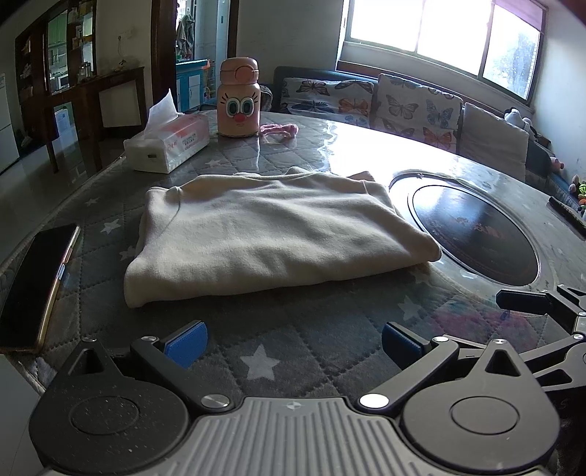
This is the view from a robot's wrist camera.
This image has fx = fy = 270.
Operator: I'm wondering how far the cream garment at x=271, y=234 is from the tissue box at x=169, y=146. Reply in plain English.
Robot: It comes to 0.224 metres.
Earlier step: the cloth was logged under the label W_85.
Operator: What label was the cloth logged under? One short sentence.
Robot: The cloth was logged under the label W_85.
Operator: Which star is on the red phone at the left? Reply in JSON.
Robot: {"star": null, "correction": "The phone at the left is black, not red, and no star is visible on it."}
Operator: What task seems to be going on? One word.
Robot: Folding
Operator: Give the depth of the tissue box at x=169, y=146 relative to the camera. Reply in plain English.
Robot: The tissue box at x=169, y=146 sits about 0.325 metres away.
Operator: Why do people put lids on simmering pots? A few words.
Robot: To keep heat in
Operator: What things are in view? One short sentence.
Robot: I can see a folded cream cloth, a phone, a tissue box, a pink container with a cartoon face, a dark round panel, cushions and a black gripper.
